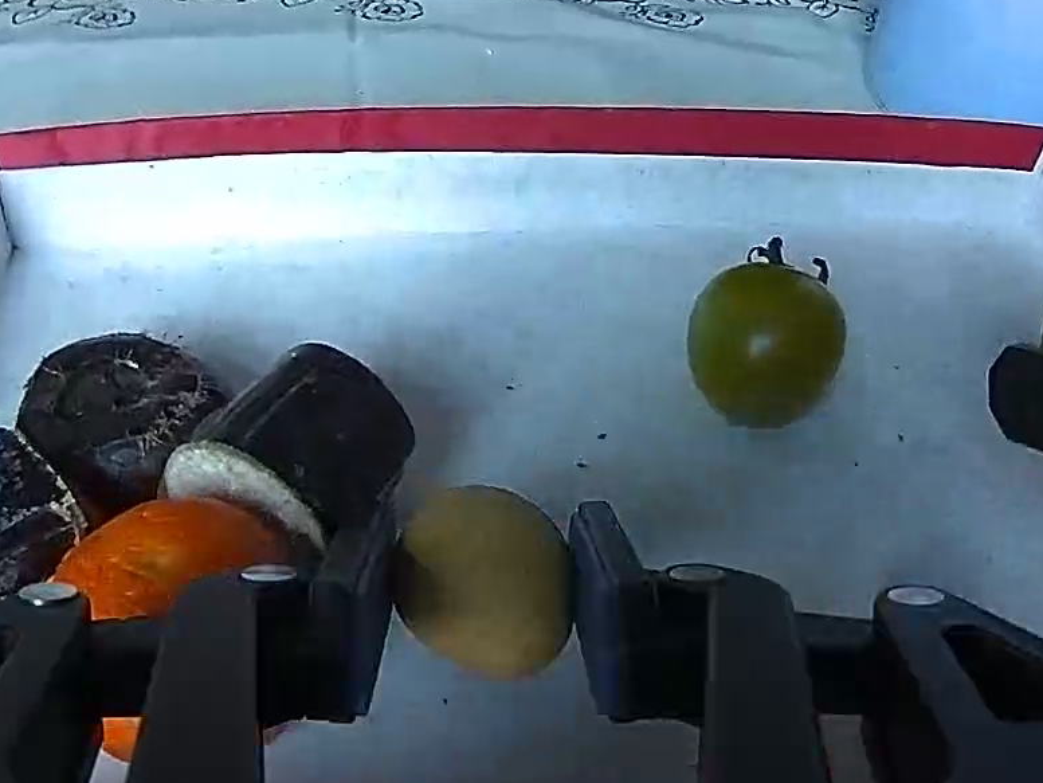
If a robot mixed up left and right and fetched what it thought was the left one of the green tomato at <765, 343> and the small yellow-brown fruit at <482, 579> in this image, which would it bring, the small yellow-brown fruit at <482, 579> or the green tomato at <765, 343>? the green tomato
Using a camera frame where z increases straight out from the lens, is the z value of the small yellow-brown fruit at <482, 579> smaller than that of the green tomato at <765, 343>? yes
Does nudging the small yellow-brown fruit at <482, 579> on its right side, as the camera sees it, move it farther or closer, relative to the green tomato at <765, 343>? farther
